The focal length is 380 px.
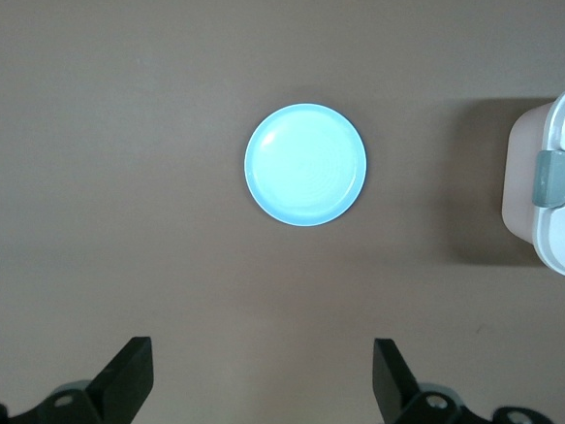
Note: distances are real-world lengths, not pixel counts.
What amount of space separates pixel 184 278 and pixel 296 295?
19.0cm

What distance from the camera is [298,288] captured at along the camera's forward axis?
624 millimetres

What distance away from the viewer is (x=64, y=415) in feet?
0.320

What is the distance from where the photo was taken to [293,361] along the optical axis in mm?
645

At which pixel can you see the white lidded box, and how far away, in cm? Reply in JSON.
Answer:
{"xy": [553, 189], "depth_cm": 42.0}

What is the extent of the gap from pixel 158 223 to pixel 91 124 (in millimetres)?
190

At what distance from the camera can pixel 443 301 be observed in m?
0.610

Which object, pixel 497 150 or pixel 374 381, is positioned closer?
pixel 374 381

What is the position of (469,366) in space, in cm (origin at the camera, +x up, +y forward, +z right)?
(-26.1, 62.5, 31.7)

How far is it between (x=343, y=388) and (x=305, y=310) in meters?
0.157

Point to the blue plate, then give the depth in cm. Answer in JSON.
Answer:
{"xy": [304, 163], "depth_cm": 58.6}

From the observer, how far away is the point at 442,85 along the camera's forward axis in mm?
561

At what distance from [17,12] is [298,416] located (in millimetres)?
809

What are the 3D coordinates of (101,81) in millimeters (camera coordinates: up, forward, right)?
(205, 595, -286)

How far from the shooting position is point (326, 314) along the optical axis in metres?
0.628

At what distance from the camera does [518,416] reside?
9.5 cm

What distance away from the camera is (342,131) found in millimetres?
570

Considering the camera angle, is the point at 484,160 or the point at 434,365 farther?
the point at 434,365

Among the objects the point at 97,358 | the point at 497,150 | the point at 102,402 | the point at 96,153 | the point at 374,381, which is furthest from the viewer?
the point at 97,358
